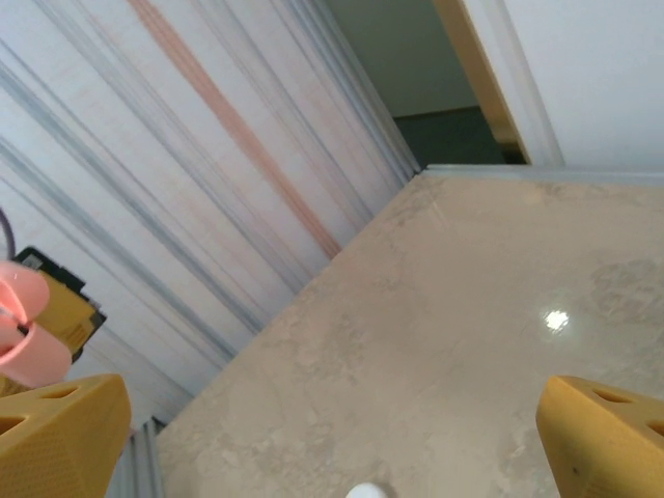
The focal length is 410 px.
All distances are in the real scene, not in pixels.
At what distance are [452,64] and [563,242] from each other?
2.694m

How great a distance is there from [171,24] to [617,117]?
699 millimetres

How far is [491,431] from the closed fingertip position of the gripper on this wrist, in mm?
356

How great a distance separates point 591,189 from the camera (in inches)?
21.24

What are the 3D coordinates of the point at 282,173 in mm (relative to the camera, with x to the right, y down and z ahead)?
(-92, -143, 805)

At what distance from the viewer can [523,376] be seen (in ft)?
1.329

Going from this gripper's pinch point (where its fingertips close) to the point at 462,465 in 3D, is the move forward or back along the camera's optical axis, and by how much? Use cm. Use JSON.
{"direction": "forward", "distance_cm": 28.2}

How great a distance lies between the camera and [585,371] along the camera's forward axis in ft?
1.225

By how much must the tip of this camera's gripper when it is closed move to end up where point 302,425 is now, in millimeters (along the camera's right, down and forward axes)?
(-36, 199, 435)

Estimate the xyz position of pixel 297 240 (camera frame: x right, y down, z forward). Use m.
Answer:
(-0.066, -0.013, 0.843)

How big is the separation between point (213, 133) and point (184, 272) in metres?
0.258

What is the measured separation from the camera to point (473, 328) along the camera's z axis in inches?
19.06

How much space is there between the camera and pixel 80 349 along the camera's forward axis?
229 millimetres

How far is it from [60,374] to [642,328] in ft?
1.479

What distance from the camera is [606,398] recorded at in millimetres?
80

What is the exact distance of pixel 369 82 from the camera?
0.825m

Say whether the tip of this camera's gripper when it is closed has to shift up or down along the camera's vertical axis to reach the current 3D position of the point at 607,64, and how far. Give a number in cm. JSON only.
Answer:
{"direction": "up", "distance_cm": 27.2}

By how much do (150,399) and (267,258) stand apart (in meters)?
0.341

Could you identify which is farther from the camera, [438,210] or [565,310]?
[438,210]

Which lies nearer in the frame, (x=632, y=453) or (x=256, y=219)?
(x=632, y=453)

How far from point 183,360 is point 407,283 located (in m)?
0.454

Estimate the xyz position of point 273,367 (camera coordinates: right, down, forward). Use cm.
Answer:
(-9.1, 19.6, 66.0)

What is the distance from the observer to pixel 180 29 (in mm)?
674

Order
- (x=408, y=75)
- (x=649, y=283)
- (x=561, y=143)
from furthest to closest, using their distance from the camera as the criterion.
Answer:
(x=408, y=75) > (x=561, y=143) > (x=649, y=283)

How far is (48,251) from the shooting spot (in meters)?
0.648

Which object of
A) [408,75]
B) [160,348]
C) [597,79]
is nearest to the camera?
[597,79]

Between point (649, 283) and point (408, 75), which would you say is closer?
point (649, 283)
